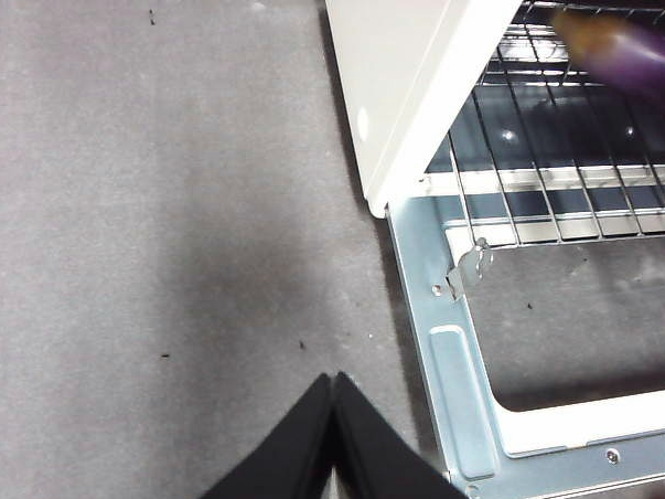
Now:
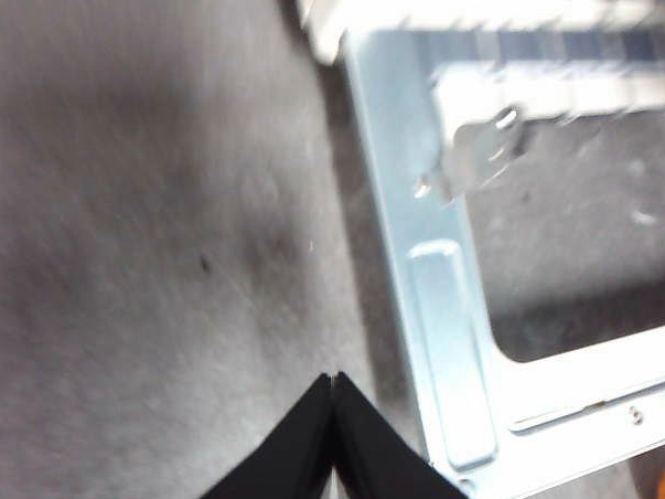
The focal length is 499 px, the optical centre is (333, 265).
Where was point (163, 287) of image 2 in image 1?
[276, 358]
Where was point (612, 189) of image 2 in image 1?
[602, 301]
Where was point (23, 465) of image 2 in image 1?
[188, 465]
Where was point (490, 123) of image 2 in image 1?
[473, 248]
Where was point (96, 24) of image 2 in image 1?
[245, 205]
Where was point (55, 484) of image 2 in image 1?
[205, 479]
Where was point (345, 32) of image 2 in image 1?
[389, 204]
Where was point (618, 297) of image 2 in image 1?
[614, 383]
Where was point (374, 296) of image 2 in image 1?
[415, 371]
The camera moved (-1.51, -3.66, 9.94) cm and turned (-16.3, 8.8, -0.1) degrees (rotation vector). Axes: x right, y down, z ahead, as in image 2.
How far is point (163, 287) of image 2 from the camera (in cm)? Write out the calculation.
Same point in image 1: (276, 358)
Lens distortion: small
With the camera's turn undone = (276, 358) rotated by (16.3, -8.8, 0.1) degrees = (197, 215)
Disparity in y = 215 - 287 = -72 px
Pixels from centre = 215 - 265 = -50 px
Depth = (focal length × move down - pixels from centre × move ahead) / disparity = (499 × (-3.66) - (-50) × 9.94) / (-72) = (-1826.34 - (-497)) / (-72) = -1329.34 / (-72) = 18.5 cm
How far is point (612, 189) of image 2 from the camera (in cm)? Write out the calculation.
Same point in image 1: (602, 301)
Lens distortion: small
With the camera's turn undone = (602, 301) rotated by (16.3, -8.8, 0.1) degrees = (514, 160)
Disparity in x = 514 - 612 = -98 px
Pixels from centre = 514 - 333 = 181 px
Depth = (focal length × move right - pixels from centre × move ahead) / disparity = (499 × (-1.51) - 181 × 9.94) / (-98) = (-753.49 - 1799.14) / (-98) = -2552.63 / (-98) = 26.0 cm
